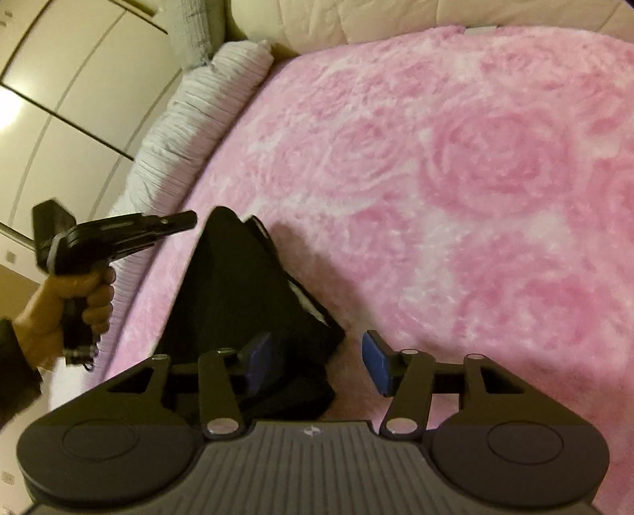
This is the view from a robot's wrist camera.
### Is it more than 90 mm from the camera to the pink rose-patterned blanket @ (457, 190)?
yes

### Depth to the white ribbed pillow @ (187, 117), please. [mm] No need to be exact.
590 mm

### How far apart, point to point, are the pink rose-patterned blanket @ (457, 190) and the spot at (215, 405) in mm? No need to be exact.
179 mm

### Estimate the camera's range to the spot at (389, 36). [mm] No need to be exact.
310 mm

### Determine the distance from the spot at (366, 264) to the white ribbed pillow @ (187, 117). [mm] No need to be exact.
600 mm

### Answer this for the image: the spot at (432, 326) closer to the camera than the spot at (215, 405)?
no

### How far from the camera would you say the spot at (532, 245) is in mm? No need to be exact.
131 mm

